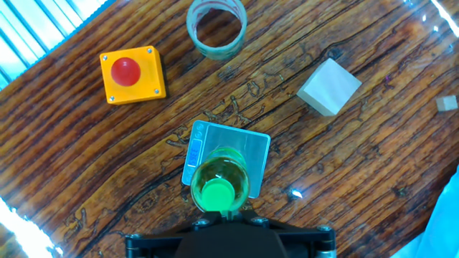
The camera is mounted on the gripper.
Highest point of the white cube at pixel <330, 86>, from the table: 0.06 metres.
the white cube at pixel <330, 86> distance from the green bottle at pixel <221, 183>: 0.25 metres.
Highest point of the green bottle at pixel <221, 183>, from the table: 0.23 metres.
